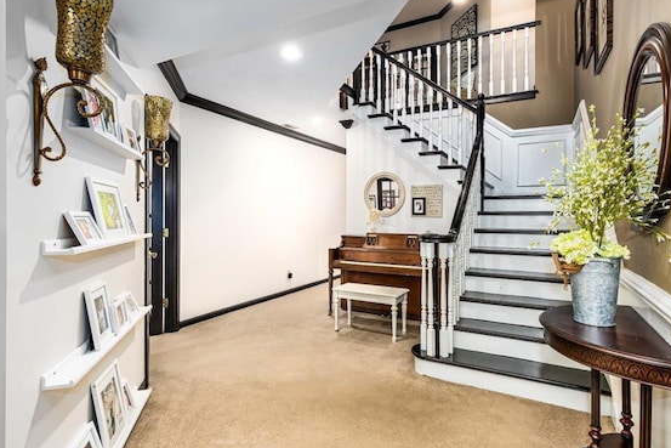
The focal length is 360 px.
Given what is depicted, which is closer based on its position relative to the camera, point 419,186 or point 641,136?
point 641,136

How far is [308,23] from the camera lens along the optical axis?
2.49 m

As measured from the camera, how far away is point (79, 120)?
163 centimetres

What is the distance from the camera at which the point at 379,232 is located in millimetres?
4731

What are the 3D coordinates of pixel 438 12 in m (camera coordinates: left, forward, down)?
(-1.92, 6.53, -3.91)

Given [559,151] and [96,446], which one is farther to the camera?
[559,151]

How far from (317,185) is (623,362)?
18.2 ft

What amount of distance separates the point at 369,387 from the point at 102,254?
6.07 ft

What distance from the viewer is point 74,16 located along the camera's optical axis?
51.1 inches

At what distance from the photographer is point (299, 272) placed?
232 inches

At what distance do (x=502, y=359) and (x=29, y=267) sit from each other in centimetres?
275

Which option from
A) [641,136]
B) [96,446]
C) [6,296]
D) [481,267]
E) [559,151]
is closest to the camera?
[6,296]

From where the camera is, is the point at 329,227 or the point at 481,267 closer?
the point at 481,267

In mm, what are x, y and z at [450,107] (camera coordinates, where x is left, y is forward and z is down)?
(-1394, 4272, -1405)

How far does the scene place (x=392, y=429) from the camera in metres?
2.07

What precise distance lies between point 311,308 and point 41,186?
12.0ft

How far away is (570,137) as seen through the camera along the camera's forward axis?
4.09m

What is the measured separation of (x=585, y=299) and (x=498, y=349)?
1578mm

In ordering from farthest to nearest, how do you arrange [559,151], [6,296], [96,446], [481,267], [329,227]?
1. [329,227]
2. [559,151]
3. [481,267]
4. [96,446]
5. [6,296]

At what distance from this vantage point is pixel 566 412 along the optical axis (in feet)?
7.22

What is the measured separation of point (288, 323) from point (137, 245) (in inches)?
79.7

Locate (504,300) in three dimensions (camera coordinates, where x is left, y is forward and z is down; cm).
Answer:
(-134, 283, 60)

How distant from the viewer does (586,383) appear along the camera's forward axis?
226 cm
